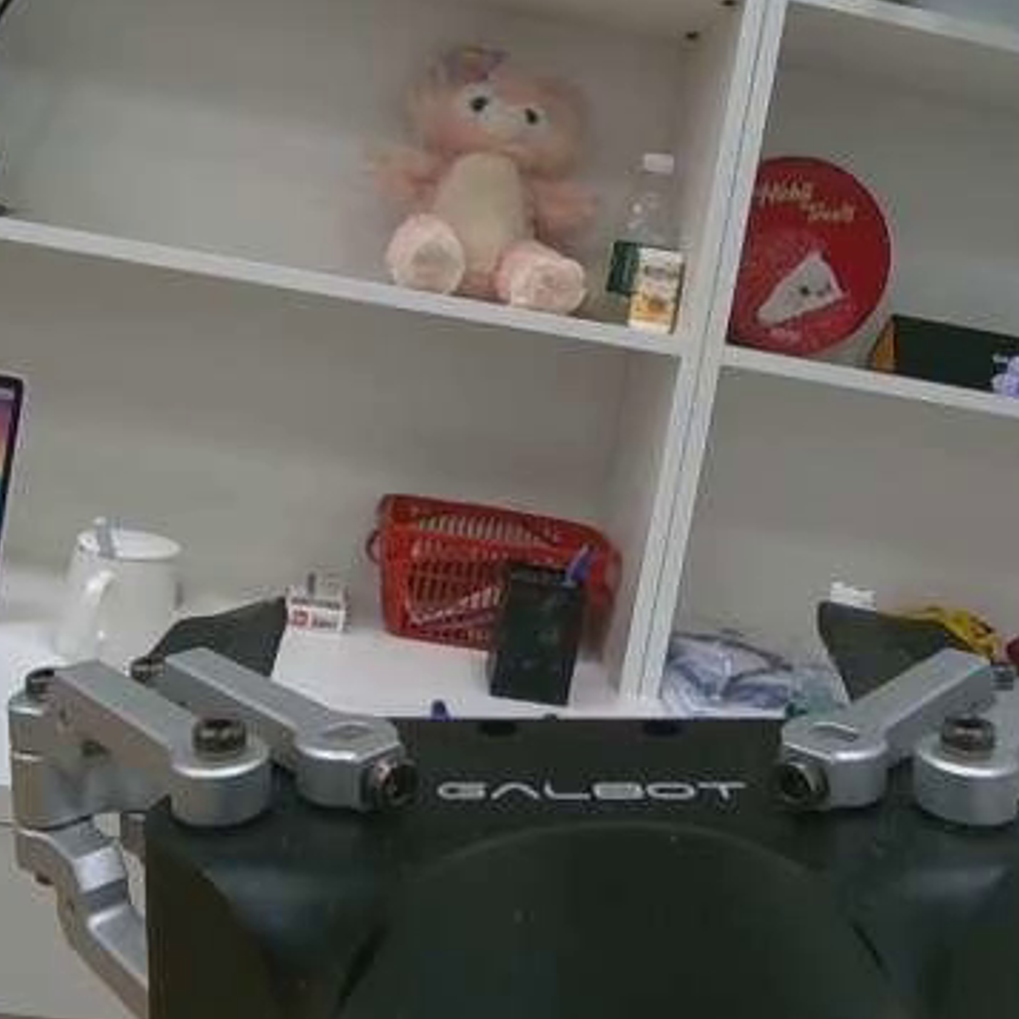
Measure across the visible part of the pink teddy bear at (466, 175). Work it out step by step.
Real size ≈ 21.3 cm
Opposite edges: (377, 167), (582, 187)
Apparent size = √((582 − 377)² + (187 − 167)²) = 206 px
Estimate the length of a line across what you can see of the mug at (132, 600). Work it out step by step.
Real size ≈ 8.8 cm
Opposite edges: (70, 588), (177, 609)
Apparent size = √((177 − 70)² + (609 − 588)²) = 109 px
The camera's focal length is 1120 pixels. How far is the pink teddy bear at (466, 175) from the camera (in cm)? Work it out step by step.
Depth = focal length × real size / apparent size = 1120 × 21.3 / 206 = 115.8 cm
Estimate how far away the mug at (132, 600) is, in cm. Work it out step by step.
Depth = focal length × real size / apparent size = 1120 × 8.8 / 109 = 90.4 cm
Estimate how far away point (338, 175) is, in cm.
124.2
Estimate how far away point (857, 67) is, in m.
1.216
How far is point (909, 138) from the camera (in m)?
1.291
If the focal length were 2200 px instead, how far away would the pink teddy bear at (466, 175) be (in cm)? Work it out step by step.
Depth = focal length × real size / apparent size = 2200 × 21.3 / 206 = 227.5 cm
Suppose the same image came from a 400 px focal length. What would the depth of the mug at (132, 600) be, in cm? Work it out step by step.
Depth = focal length × real size / apparent size = 400 × 8.8 / 109 = 32.3 cm
